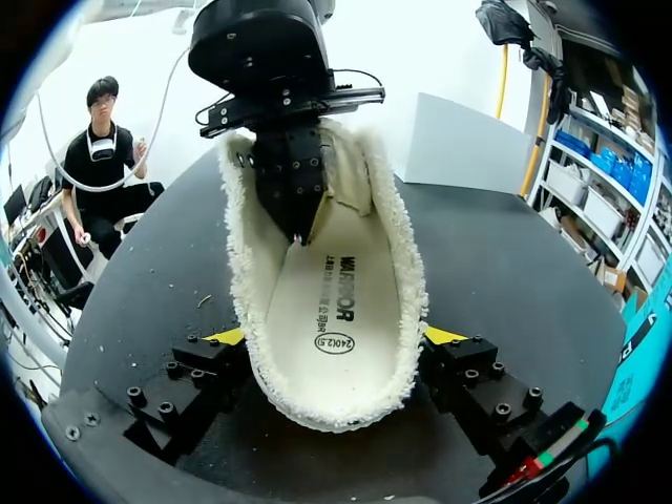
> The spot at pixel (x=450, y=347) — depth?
70mm
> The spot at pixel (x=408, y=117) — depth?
263mm
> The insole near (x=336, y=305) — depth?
107mm
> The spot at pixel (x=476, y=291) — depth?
151mm
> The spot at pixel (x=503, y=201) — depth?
316mm
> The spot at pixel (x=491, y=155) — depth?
295mm
